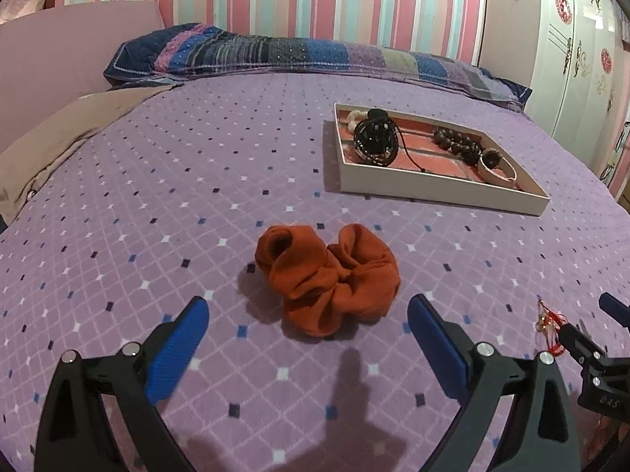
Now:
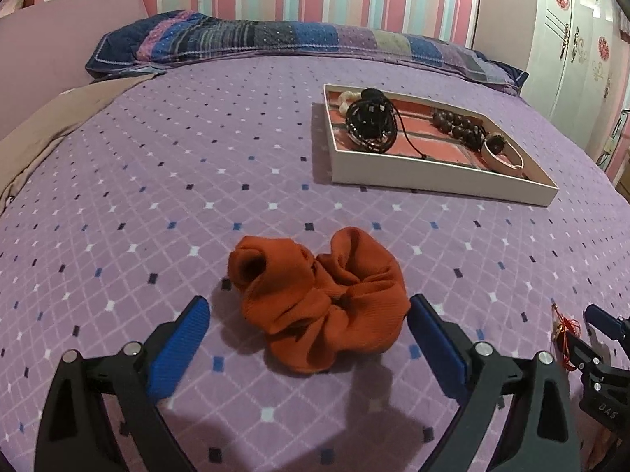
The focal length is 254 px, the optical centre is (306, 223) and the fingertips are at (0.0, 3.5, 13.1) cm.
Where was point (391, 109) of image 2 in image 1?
[394, 128]
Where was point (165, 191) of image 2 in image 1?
[194, 193]
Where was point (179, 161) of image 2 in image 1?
[204, 168]
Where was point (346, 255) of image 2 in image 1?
[351, 245]
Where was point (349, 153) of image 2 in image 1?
[355, 165]
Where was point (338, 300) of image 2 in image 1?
[343, 279]
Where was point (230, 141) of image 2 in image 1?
[250, 152]
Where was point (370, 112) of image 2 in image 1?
[375, 130]
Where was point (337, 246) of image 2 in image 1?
[343, 237]
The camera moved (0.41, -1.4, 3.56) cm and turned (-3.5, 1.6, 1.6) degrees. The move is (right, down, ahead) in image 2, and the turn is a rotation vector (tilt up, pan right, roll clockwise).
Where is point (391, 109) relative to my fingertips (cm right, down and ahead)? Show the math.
Same point in image 1: (394, 128)
Lens distortion: too large to triangulate
Depth by eye ≈ 28.6 cm
Right of the camera ≈ 10.8 cm
Down from the camera ≈ -14.4 cm
From the fingertips = (right, down, depth) − fingertips = (10.8, -14.4, 28.6) − (0.0, 3.5, 13.1) = (10.8, -17.9, 15.5) cm
Between the fingers? no
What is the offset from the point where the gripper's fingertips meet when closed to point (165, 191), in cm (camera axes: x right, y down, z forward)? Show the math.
Same point in image 1: (194, 193)
Lens distortion: too large to triangulate
Depth by eye ≈ 21.4 cm
Right of the camera ≈ -13.4 cm
Down from the camera ≈ -3.0 cm
From the fingertips = (right, down, depth) − fingertips = (-13.4, -3.0, 21.4) − (0.0, 3.5, 13.1) = (-13.4, -6.5, 8.3) cm
Between the fingers? no
